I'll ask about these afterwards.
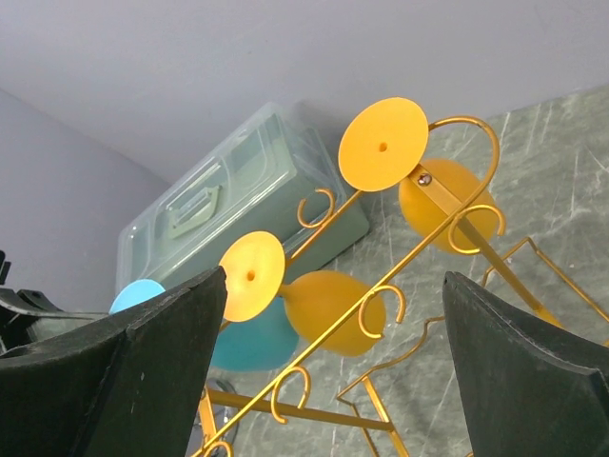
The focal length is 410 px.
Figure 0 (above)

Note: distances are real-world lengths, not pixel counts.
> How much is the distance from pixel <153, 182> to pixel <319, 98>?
0.536 m
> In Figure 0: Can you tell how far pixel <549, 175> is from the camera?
0.548 m
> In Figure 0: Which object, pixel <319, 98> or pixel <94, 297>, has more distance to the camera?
pixel <94, 297>
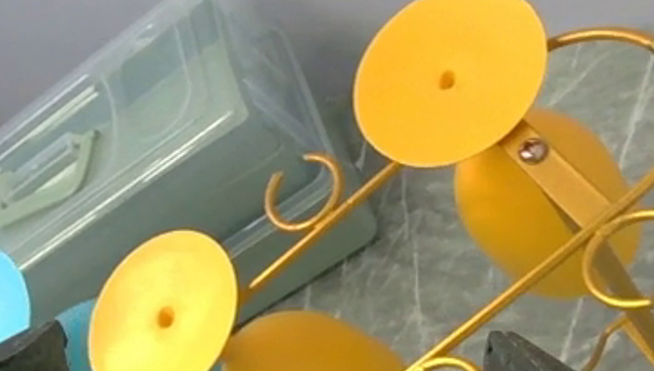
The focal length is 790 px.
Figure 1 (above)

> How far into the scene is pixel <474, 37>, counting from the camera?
0.300 m
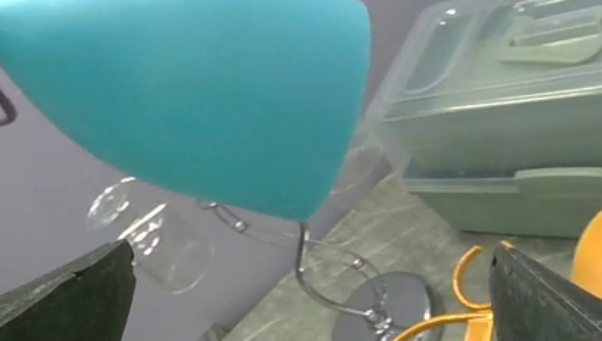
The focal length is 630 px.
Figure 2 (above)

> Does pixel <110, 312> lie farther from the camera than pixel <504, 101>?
no
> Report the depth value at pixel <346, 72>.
0.181 m
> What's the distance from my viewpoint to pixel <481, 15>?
0.650 m
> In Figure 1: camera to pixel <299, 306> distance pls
0.718 m
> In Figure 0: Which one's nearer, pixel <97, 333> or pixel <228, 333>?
pixel <97, 333>
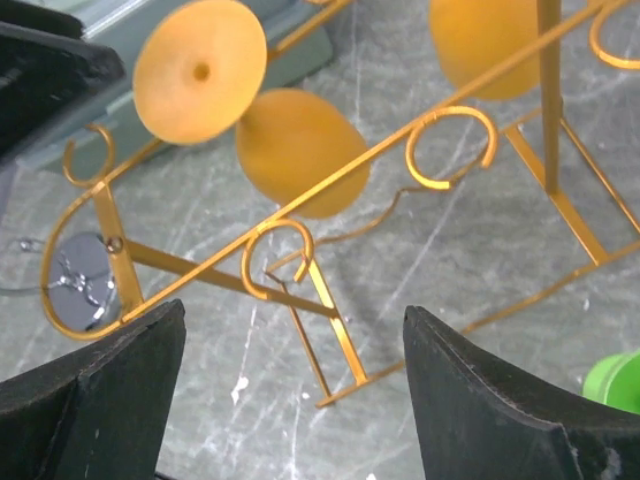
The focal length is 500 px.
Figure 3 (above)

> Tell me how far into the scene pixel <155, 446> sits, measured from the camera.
0.122 m
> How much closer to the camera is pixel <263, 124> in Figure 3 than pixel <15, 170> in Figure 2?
0.468 m
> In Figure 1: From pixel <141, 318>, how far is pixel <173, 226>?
0.308 m
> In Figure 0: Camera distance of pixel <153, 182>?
1.053 m
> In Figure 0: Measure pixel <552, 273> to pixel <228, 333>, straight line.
0.406 m
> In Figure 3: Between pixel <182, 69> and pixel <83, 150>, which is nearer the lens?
pixel <182, 69>
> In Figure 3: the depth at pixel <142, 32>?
0.501 m
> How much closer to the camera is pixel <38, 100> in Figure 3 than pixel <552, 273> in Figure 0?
0.297 m
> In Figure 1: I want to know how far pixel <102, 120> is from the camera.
0.651 m
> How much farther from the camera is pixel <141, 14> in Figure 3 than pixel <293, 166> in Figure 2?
0.300 m
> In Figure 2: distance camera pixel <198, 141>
0.179 m
